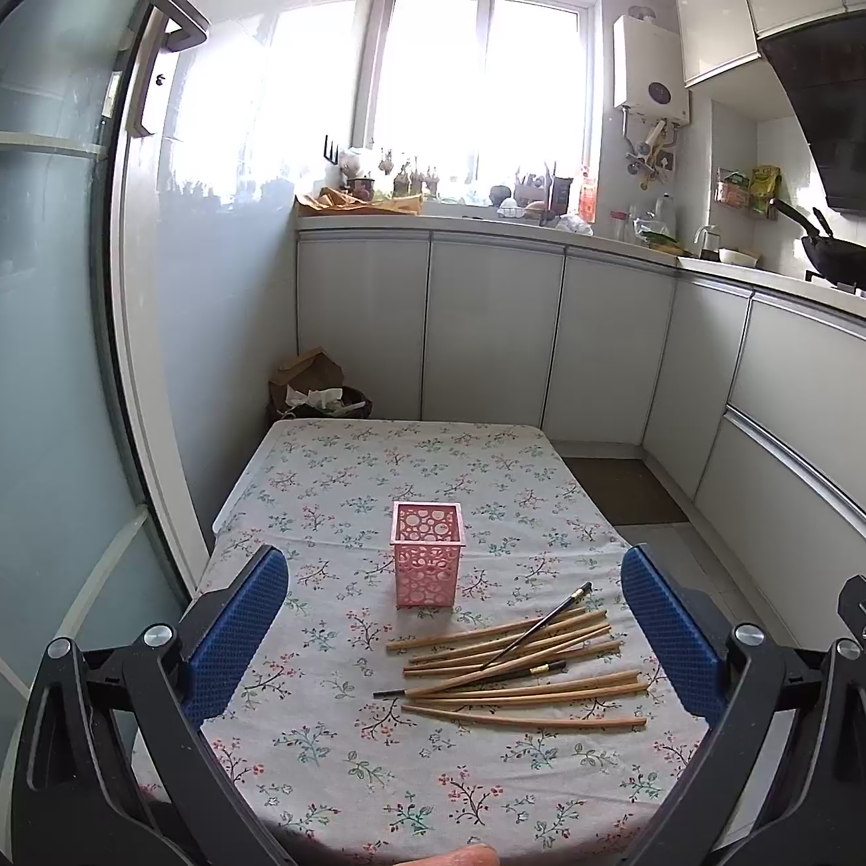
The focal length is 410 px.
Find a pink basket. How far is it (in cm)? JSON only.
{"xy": [429, 530], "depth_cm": 47.4}
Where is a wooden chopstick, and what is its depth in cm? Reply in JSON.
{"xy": [407, 708], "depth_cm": 31.8}
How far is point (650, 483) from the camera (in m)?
1.304
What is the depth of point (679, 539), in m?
1.053
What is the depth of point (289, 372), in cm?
100.7
